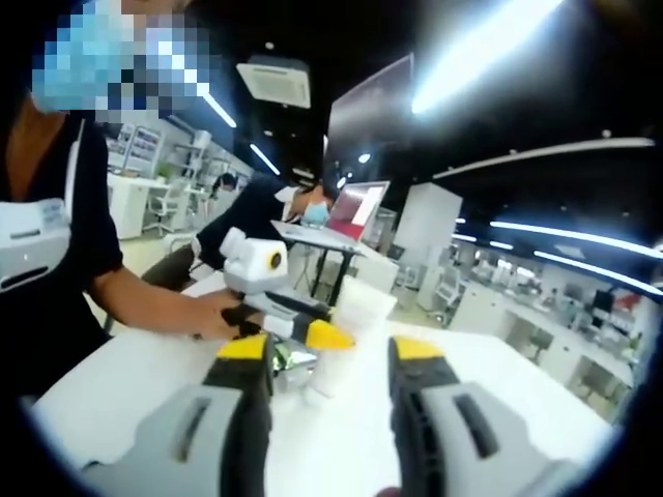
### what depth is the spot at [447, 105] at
195 centimetres

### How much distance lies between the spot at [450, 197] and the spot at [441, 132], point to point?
241 centimetres

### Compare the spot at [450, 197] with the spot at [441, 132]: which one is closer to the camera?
The spot at [441, 132]

